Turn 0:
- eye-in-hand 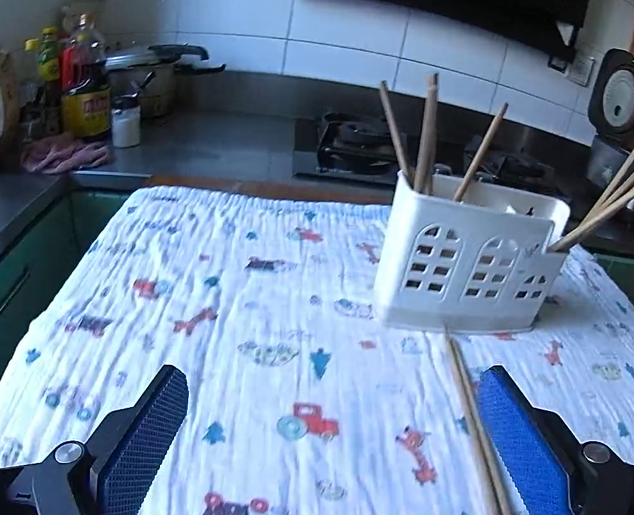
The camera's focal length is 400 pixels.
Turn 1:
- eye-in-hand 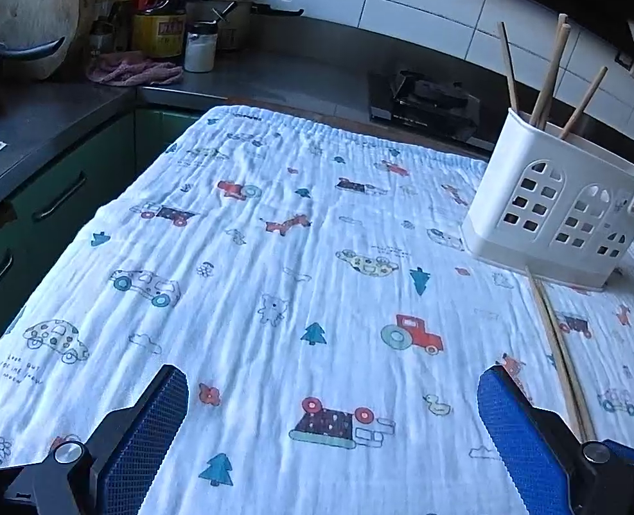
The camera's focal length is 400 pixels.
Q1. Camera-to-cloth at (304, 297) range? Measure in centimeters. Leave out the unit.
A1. 27.9

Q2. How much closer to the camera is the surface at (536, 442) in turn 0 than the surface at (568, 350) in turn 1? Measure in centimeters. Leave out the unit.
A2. 20.9

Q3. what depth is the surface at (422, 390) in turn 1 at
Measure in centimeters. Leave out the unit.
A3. 23.3

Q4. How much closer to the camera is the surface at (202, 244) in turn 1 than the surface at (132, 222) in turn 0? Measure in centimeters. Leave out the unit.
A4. 18.6

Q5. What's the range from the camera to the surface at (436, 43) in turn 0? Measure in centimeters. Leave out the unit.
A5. 101.0

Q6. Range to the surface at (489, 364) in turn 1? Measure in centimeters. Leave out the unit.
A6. 26.2

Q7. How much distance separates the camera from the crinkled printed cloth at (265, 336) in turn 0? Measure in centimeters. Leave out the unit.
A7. 35.3

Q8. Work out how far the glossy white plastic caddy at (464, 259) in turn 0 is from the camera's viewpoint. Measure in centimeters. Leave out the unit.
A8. 34.4

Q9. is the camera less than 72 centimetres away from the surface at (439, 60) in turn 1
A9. no

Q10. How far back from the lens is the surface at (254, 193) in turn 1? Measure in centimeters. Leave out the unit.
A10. 38.1

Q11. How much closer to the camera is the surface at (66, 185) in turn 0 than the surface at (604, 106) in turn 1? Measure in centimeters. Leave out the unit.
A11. 36.9

